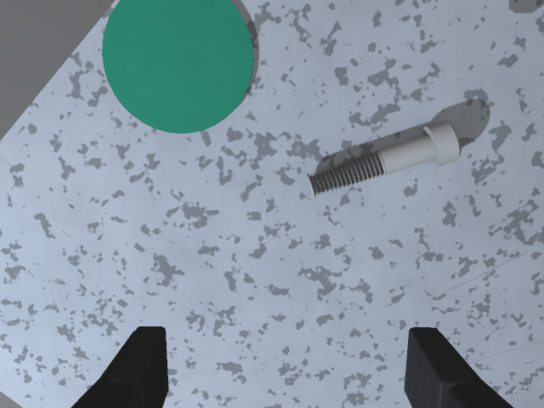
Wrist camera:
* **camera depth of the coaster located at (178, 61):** 0.275 meters.
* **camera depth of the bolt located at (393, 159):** 0.274 meters.
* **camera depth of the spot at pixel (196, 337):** 0.327 meters.
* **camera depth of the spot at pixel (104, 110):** 0.287 meters.
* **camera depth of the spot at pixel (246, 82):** 0.278 meters.
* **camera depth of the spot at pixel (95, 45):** 0.277 meters.
